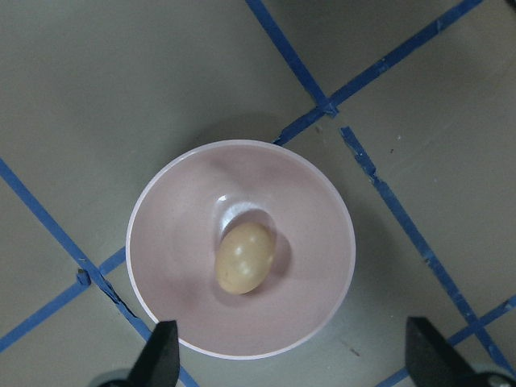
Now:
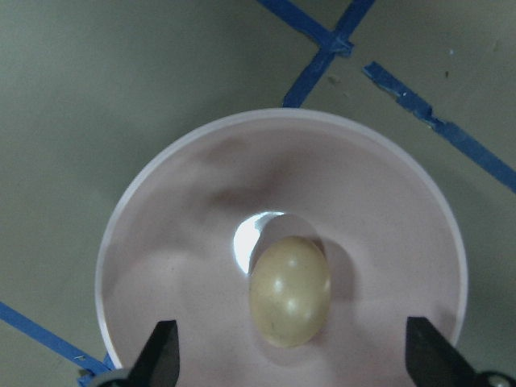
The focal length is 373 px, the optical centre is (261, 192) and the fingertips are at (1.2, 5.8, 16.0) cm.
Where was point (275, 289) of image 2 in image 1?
[235, 252]
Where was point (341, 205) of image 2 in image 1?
[296, 212]
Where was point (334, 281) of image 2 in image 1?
[275, 260]
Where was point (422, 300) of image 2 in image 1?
[325, 286]
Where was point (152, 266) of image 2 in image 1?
[162, 212]
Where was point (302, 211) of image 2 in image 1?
[270, 209]
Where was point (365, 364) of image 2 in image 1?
[278, 316]
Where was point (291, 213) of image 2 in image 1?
[262, 208]
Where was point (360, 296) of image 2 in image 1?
[290, 274]
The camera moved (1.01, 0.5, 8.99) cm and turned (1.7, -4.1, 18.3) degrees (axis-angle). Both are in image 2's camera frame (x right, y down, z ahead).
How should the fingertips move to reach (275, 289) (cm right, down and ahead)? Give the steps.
Match in image 1: (235, 252)
Lens distortion: small
With the camera's turn undone = (235, 252) rotated by (-1.7, 4.1, -18.3) degrees = (283, 264)
Disparity in y = 264 − 289 = -25 px
Pixels from centre = 264 − 192 = 72 px
Depth = (focal length × move down − pixels from centre × move ahead) ÷ disparity = (373 × 0.5 − 72 × 8.99) ÷ (-25) = (186.5 − 647.28) ÷ (-25) = -460.78 ÷ (-25) = 18.4 cm
Right of the camera = (x − centre x) × depth ÷ focal length = (275 − 261) × 18.4 ÷ 373 = 0.7 cm
Down from the camera = (y − centre y) × depth ÷ focal length = (289 − 192) × 18.4 ÷ 373 = 4.8 cm
From the fingertips = (right, down, depth) − fingertips = (0.7, 4.8, 18.4) − (1.2, 5.8, 16.0) = (-0.5, -1.0, 2.4) cm
Is that point where the fingertips would close? no
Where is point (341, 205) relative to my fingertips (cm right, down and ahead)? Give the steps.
Match in image 1: (296, 212)
Lens distortion: small
With the camera's turn undone = (296, 212) rotated by (-1.7, 4.1, -18.3) degrees = (329, 207)
Disparity in x = 329 − 341 = -12 px
Pixels from centre = 329 − 261 = 68 px
Depth = (focal length × move right − pixels from centre × move ahead) ÷ disparity = (373 × 1.01 − 68 × 8.99) ÷ (-12) = (376.73 − 611.32) ÷ (-12) = -234.59 ÷ (-12) = 19.5 cm
Right of the camera = (x − centre x) × depth ÷ focal length = (341 − 261) × 19.5 ÷ 373 = 4.2 cm
Down from the camera = (y − centre y) × depth ÷ focal length = (205 − 192) × 19.5 ÷ 373 = 0.7 cm
From the fingertips = (right, down, depth) − fingertips = (4.2, 0.7, 19.5) − (1.2, 5.8, 16.0) = (3.0, -5.1, 3.5) cm
Is that point where the fingertips would close? no
